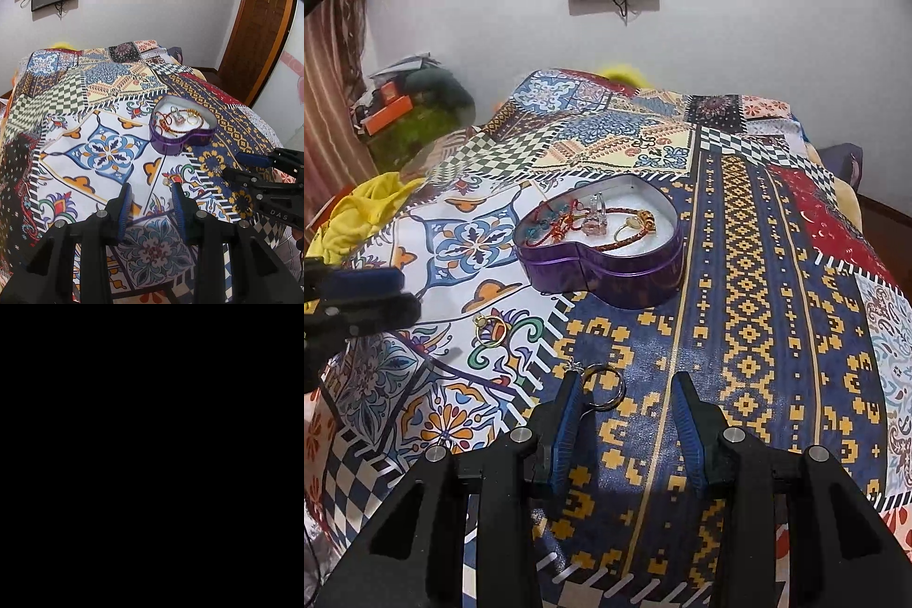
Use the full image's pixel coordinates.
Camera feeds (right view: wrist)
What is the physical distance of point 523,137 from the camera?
0.340m

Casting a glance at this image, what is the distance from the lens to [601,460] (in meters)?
0.108

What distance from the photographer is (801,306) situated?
136 millimetres

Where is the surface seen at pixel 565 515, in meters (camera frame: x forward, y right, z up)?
(0.092, -0.018, -0.084)

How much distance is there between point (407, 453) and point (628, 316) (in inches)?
5.57

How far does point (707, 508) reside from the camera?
85mm

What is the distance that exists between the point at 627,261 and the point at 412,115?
1715 millimetres

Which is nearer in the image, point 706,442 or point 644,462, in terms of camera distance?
point 706,442

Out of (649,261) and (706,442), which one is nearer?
(706,442)

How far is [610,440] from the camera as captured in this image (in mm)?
114

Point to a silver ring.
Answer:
(605, 388)

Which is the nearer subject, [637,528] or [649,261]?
[637,528]

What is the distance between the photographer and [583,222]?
0.181 meters

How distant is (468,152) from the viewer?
1.366 ft

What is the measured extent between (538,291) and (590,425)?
0.091 meters

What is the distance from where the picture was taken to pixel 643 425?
11.6 cm

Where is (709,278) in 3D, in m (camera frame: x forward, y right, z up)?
(0.160, 0.059, 0.015)

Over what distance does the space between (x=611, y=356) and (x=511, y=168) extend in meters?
0.268
